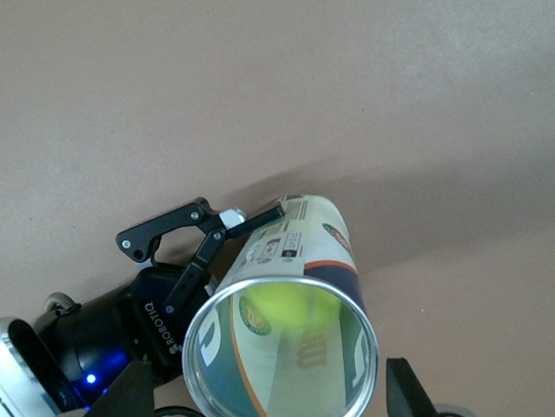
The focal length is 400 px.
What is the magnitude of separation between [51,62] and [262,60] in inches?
6.94

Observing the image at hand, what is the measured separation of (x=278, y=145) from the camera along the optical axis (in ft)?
1.096

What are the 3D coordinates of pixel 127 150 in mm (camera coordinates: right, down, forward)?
(-129, -50, 349)

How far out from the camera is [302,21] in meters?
0.312

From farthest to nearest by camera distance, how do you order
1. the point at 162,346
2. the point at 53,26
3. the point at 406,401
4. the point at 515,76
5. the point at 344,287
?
the point at 53,26 → the point at 515,76 → the point at 162,346 → the point at 344,287 → the point at 406,401

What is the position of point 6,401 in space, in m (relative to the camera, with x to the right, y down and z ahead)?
(-0.135, 0.096, 0.200)

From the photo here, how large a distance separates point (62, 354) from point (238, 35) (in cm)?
25.6

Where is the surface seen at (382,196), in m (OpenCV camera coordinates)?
(0.089, -0.010, 0.333)

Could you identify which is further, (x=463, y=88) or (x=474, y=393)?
(x=474, y=393)

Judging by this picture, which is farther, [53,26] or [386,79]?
[53,26]

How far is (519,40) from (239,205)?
0.257 metres

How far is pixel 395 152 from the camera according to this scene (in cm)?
32.4

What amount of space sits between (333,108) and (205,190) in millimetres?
129

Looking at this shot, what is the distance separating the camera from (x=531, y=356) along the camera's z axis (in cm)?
34.7

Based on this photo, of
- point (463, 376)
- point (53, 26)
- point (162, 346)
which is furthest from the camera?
point (463, 376)

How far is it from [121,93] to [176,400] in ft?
0.947

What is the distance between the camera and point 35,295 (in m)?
0.388

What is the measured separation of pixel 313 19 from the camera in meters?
0.311

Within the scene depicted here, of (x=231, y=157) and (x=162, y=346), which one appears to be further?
(x=231, y=157)

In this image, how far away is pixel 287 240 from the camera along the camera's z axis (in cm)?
19.4

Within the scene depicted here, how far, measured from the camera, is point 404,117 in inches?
12.51

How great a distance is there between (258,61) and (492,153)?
0.671 ft

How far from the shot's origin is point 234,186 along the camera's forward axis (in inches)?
13.59
